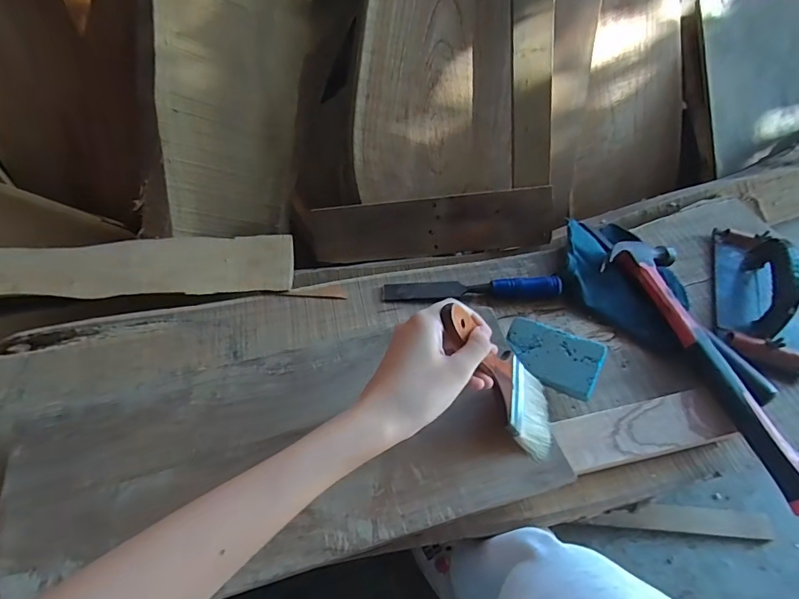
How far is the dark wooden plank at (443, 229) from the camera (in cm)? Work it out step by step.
Opposite edges: (309, 239), (552, 213)
True size ≈ 35.7 cm
Size in pixels = √((552 - 309)² + (239 - 213)²) = 244 px
Focal length ≈ 430 px
Depth = focal length × true size / size in pixels = 430 × 35.7 / 244 = 62.9 cm
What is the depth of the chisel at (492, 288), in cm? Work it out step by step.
Opposite edges: (382, 290), (563, 287)
True size ≈ 22.7 cm
Size in pixels = √((563 - 382)² + (290 - 287)²) = 181 px
Depth = focal length × true size / size in pixels = 430 × 22.7 / 181 = 53.9 cm
